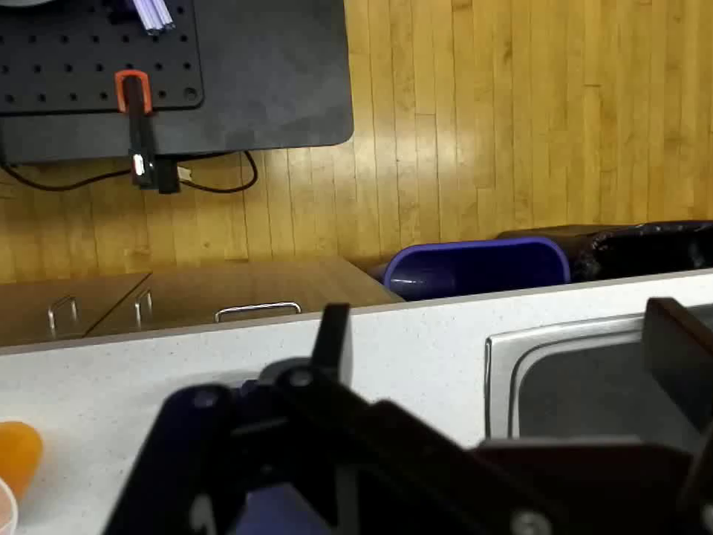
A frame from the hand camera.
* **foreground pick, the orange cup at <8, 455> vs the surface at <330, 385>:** The surface at <330, 385>.
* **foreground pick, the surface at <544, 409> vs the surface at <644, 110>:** The surface at <544, 409>.
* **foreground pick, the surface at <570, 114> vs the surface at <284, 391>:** The surface at <284, 391>.
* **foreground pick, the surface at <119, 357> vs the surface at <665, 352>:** The surface at <665, 352>.
